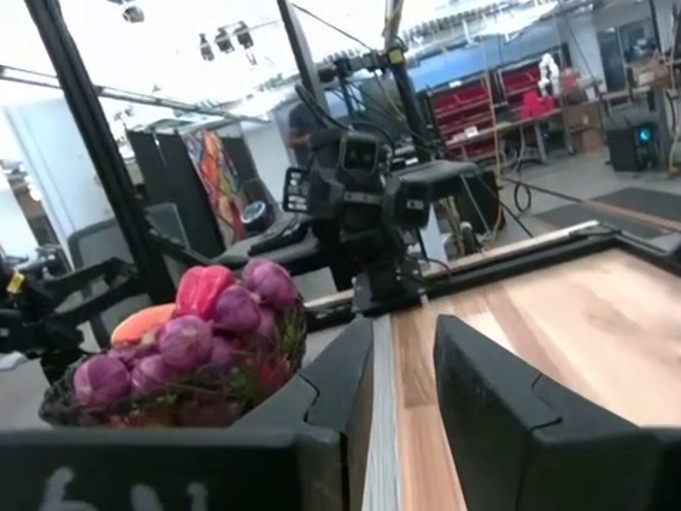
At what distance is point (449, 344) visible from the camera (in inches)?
3.61

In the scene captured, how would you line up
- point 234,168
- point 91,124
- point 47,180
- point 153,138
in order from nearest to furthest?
point 91,124 < point 47,180 < point 153,138 < point 234,168

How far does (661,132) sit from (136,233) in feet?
15.345

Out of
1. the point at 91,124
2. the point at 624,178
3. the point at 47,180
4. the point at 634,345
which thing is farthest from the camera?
the point at 624,178

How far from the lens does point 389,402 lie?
1.593ft

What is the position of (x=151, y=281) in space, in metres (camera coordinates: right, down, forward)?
(-0.306, 0.043, 0.755)

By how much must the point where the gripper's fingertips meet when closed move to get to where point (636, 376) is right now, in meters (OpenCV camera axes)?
(0.249, 0.089, 0.286)

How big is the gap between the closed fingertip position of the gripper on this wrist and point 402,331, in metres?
0.560

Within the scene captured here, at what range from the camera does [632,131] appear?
13.553ft

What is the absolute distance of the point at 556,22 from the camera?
465.1cm

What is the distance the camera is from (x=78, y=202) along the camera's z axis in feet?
9.076

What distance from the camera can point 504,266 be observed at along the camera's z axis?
733mm

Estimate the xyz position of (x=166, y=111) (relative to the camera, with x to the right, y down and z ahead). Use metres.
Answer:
(-1.705, -1.415, 4.571)

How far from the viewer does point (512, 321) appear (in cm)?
57.7

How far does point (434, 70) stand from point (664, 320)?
480.0 cm

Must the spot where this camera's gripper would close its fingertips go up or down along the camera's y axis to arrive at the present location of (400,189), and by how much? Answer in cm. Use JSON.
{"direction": "up", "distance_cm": 10.1}

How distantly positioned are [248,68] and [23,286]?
4.303 m

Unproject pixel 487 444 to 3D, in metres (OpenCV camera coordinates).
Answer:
(0.024, 0.031, 0.073)

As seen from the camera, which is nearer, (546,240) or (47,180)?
(546,240)

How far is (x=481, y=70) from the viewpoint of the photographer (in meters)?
4.777

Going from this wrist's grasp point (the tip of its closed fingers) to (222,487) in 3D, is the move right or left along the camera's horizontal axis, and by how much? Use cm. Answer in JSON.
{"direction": "left", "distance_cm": 2.5}

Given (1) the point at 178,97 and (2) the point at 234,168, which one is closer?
(2) the point at 234,168

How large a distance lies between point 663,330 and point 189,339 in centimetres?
47.1

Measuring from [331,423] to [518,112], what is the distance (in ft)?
17.723

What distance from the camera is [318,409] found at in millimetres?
63

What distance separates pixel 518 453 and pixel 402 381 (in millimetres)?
475

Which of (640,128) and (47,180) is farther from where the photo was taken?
(640,128)
